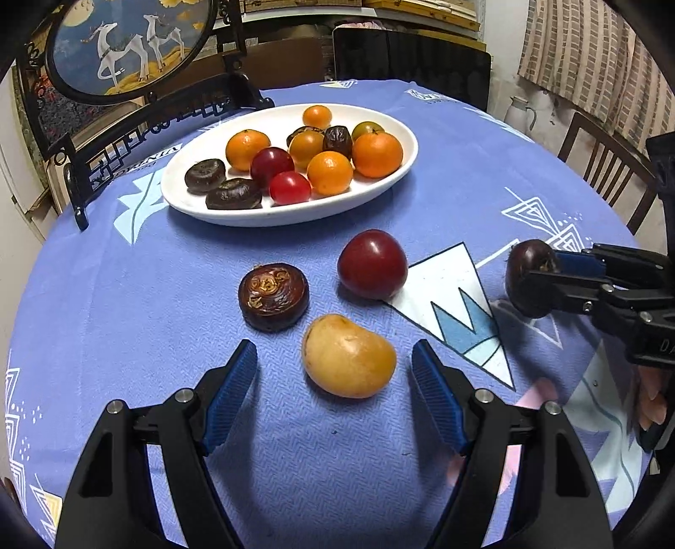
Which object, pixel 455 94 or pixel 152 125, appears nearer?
pixel 152 125

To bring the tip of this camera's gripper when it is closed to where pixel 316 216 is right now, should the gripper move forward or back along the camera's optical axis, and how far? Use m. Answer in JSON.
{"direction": "forward", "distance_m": 0.039}

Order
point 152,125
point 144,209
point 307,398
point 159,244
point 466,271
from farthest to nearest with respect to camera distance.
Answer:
point 152,125
point 144,209
point 159,244
point 466,271
point 307,398

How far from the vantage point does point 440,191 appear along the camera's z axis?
223 millimetres

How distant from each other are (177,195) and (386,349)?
210 mm

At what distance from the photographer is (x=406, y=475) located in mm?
92

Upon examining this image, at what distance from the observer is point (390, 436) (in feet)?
0.35

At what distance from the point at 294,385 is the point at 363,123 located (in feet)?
0.77

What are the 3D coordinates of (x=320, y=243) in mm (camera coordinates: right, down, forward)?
(-9, -24, 183)

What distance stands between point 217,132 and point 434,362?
33.7 cm

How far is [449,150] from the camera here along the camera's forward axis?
280mm

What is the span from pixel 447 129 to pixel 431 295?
31.7 centimetres

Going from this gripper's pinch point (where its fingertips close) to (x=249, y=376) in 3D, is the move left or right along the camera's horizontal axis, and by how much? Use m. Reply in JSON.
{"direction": "left", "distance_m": 0.038}

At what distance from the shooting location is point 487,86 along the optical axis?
1.03 m

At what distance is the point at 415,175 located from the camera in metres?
0.24

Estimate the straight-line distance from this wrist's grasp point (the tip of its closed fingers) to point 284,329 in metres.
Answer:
0.03

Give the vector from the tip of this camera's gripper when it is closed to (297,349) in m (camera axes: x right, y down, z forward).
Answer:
(-0.019, 0.003, 0.005)

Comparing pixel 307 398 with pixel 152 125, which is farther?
pixel 152 125

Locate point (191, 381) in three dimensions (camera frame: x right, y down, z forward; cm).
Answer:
(-8.1, 5.8, 12.2)

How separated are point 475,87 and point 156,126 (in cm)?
159.7

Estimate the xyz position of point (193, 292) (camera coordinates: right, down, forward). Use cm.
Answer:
(-9.7, 0.9, 15.9)

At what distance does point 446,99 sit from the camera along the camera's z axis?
43.9 cm

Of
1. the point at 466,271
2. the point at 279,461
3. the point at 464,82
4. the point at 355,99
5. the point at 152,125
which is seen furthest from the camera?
the point at 464,82

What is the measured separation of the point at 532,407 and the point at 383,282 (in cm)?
11.8

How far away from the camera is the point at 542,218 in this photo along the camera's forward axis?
0.666 ft

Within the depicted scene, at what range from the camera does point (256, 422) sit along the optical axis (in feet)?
0.36

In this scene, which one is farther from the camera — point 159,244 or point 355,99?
point 355,99
